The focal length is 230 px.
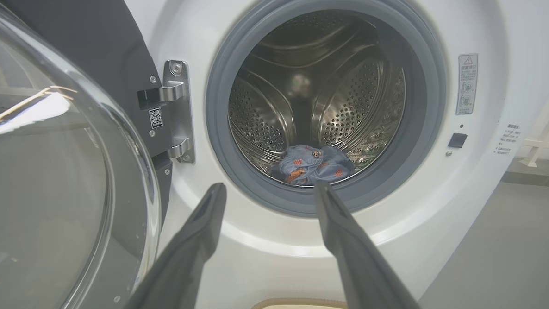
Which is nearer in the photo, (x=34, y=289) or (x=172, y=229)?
(x=34, y=289)

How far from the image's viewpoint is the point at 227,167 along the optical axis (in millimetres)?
345

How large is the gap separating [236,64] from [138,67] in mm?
110

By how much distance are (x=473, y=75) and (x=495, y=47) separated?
37mm

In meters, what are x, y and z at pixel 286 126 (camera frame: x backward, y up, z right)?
(-0.684, 0.083, 0.038)

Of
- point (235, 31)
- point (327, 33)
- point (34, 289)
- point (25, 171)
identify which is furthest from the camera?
point (327, 33)

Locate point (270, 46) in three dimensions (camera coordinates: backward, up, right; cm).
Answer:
(-59.2, 27.9, -0.9)

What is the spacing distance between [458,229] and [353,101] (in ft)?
1.35

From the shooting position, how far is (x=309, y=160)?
44.6 centimetres

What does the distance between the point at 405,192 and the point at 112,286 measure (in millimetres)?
423

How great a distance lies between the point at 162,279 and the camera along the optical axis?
60 millimetres

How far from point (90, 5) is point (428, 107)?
380mm

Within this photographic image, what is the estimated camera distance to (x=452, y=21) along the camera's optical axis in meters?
0.26

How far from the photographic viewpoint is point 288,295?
460 millimetres

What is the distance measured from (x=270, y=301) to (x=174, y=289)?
42.8 cm

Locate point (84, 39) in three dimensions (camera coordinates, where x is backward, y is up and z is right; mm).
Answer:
(-167, 87, -143)

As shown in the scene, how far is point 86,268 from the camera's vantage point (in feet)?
0.66

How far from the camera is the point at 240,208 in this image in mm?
381

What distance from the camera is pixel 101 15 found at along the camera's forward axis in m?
0.17

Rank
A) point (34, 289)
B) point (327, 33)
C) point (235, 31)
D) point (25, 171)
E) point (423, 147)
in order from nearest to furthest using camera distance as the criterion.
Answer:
point (25, 171)
point (34, 289)
point (235, 31)
point (423, 147)
point (327, 33)

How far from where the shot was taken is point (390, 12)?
257 millimetres

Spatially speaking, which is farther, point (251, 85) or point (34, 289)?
point (251, 85)

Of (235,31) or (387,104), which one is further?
(387,104)
